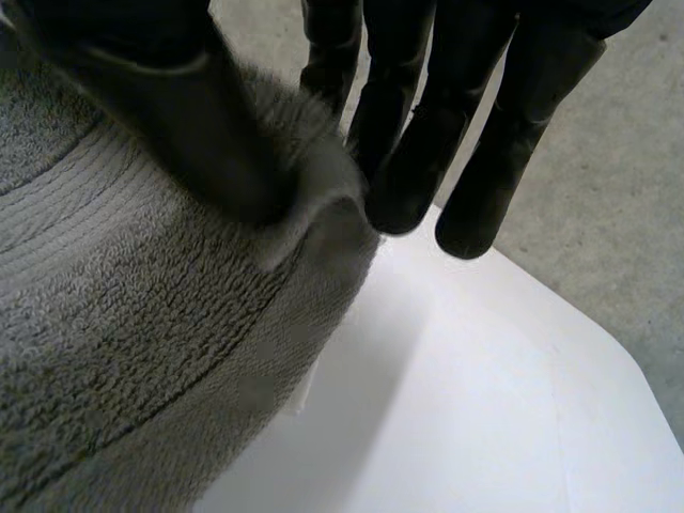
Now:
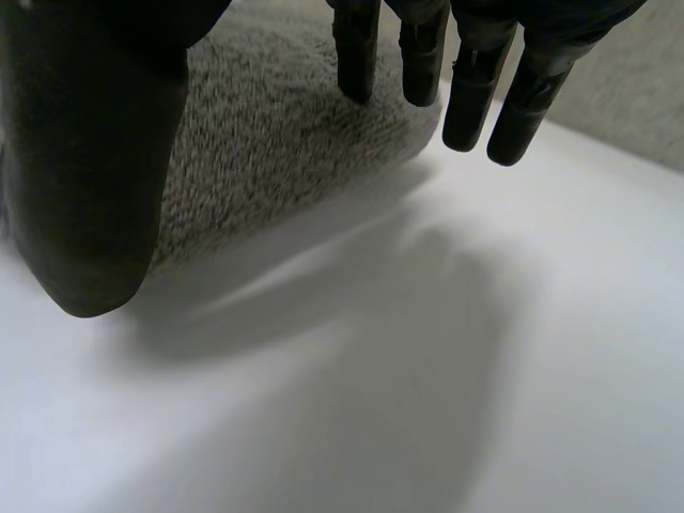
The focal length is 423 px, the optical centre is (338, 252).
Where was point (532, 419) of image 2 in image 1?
out of view
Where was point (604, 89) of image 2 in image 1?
[283, 38]
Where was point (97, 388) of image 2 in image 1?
out of view
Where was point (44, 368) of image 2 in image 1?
out of view
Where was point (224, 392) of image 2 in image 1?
out of view
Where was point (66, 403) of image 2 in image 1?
out of view
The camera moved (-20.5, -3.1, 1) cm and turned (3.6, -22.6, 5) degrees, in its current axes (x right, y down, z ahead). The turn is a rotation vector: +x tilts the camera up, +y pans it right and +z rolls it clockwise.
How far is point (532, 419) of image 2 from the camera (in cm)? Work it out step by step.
In image 1: out of view, so can't triangulate
Depth ≈ 21.0 cm
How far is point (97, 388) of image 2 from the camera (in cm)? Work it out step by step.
In image 1: out of view, so can't triangulate
Depth ≈ 19.4 cm
